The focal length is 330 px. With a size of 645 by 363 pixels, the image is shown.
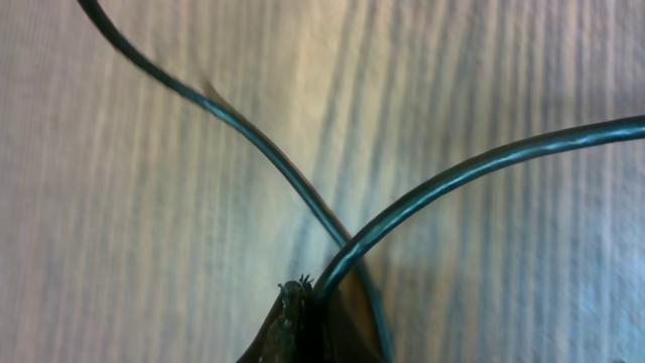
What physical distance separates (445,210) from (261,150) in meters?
0.071

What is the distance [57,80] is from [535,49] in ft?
0.692

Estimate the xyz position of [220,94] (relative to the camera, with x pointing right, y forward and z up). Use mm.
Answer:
(-41, 136, 36)

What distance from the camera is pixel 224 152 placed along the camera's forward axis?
133mm

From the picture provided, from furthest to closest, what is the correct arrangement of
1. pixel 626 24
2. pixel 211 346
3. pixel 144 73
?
pixel 144 73 > pixel 211 346 > pixel 626 24

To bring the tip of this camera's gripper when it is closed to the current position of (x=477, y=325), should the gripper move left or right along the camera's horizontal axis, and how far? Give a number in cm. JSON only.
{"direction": "right", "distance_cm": 5.0}

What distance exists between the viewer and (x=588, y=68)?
100 millimetres

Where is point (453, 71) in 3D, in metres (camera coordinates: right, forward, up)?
(0.046, 0.111, 0.037)

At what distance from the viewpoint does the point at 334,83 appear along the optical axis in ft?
0.402

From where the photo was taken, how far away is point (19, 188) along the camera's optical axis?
164mm

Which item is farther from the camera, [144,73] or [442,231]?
[144,73]

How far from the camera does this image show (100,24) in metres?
0.159

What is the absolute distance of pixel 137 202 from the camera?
0.469 feet

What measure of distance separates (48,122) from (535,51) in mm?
214

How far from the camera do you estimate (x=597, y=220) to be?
96mm

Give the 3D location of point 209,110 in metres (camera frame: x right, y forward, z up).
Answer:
(-0.046, 0.135, 0.029)

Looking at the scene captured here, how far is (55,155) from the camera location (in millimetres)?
159

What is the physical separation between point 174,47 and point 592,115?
0.523ft

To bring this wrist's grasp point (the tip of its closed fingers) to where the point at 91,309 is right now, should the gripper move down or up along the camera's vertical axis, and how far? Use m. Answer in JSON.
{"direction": "down", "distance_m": 0.023}

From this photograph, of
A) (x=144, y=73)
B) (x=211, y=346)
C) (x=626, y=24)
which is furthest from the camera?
(x=144, y=73)

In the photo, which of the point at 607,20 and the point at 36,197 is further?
the point at 36,197

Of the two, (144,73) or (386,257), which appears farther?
(144,73)

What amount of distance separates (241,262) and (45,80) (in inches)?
5.66

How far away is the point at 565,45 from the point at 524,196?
0.049 m

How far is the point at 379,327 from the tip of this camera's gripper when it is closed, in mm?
28

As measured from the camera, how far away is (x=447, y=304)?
0.344ft

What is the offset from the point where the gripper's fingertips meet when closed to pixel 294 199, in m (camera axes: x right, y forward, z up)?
(-0.009, 0.028, 0.028)
